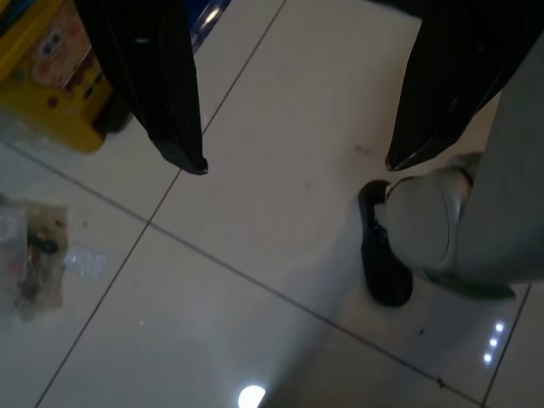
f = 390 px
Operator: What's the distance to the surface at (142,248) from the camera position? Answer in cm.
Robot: ~63.4 cm.
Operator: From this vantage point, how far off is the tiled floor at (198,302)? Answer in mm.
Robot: ~601 mm.
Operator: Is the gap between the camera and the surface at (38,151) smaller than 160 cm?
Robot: Yes.
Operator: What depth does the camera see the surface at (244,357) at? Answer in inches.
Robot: ~22.5 in.
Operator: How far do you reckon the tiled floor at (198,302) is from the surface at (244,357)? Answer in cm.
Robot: ~10.9 cm.
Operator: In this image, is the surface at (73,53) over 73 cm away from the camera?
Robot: No.
